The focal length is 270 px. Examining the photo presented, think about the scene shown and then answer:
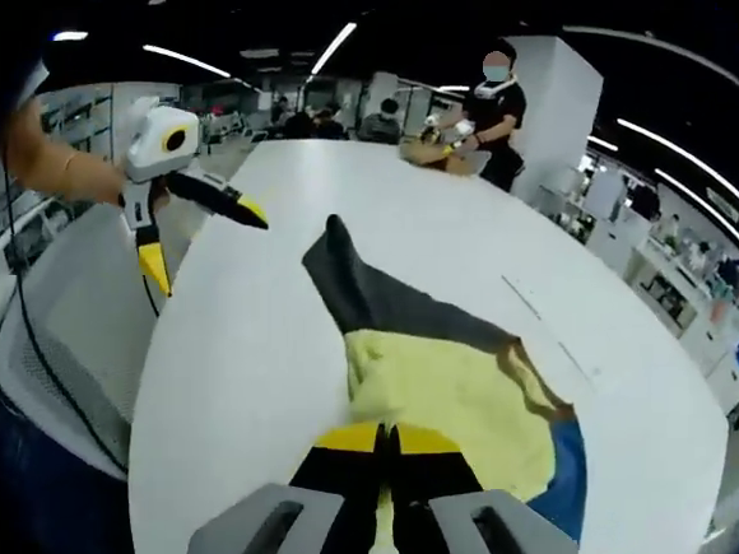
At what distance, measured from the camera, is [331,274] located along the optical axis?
0.392 m

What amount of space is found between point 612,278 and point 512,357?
2.118ft

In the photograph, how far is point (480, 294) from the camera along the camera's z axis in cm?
40.9

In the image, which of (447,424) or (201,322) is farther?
(201,322)

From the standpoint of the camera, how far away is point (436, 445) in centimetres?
8.2

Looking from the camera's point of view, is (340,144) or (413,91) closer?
(340,144)

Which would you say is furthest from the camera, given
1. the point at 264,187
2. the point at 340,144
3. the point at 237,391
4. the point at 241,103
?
the point at 241,103

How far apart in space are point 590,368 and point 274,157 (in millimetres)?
1265

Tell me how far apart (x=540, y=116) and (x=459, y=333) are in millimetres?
2853

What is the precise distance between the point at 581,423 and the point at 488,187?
1102 mm

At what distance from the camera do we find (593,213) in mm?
1679

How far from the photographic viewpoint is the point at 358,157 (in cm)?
118.7

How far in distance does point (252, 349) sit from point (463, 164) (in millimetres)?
1298

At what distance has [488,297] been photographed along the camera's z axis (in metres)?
0.407

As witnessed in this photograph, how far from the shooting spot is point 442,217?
664 millimetres

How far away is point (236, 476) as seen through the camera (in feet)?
0.517

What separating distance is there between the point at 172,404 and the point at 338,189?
66.3 cm

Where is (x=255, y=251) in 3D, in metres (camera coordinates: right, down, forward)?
(-0.193, -0.045, 0.428)

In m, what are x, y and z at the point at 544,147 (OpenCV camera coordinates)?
(1.786, -1.394, 2.138)

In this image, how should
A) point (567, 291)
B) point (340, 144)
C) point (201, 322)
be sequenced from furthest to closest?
point (340, 144) > point (567, 291) > point (201, 322)

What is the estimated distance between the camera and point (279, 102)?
14.391ft

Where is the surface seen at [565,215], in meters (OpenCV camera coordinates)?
(2.239, -0.754, 2.473)

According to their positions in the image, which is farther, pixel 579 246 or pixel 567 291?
pixel 579 246
